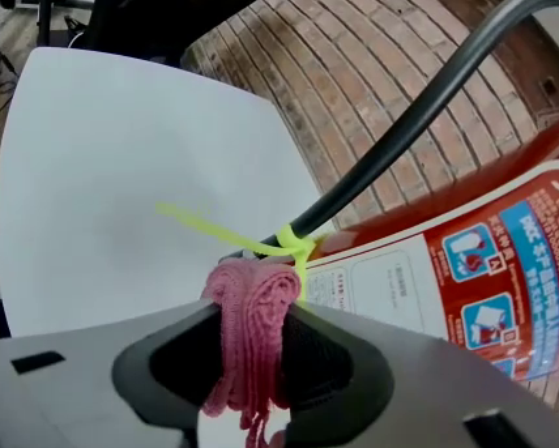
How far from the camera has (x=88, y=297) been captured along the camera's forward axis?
131 millimetres

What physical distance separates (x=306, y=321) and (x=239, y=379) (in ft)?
0.149

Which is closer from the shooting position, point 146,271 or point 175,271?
point 146,271

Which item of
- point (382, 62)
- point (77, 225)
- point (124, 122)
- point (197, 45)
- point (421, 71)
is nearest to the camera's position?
point (77, 225)

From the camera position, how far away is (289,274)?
0.103 metres

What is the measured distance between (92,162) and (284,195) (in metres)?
0.336

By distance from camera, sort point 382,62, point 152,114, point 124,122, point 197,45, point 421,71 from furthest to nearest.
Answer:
point 197,45
point 382,62
point 421,71
point 152,114
point 124,122

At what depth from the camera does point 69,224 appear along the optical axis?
133 millimetres

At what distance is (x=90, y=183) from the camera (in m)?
0.156

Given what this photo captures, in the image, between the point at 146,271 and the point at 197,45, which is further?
the point at 197,45

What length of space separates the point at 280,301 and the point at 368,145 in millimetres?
465

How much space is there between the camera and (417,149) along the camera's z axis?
0.385 meters

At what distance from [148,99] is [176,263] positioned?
0.261m

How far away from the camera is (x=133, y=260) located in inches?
6.88

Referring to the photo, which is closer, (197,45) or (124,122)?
(124,122)

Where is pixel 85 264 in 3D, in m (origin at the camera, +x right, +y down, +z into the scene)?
(-0.182, 0.044, 0.137)

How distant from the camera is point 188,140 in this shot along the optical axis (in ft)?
0.902

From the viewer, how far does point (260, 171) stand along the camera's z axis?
15.05 inches

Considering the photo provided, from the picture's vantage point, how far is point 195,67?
0.759m

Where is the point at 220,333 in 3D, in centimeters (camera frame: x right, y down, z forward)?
(-2.9, 5.6, 9.2)

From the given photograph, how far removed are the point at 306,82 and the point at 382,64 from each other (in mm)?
212

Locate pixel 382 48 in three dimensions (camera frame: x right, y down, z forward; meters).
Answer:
(0.266, -0.415, 0.359)

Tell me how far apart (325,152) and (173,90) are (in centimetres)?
39.5
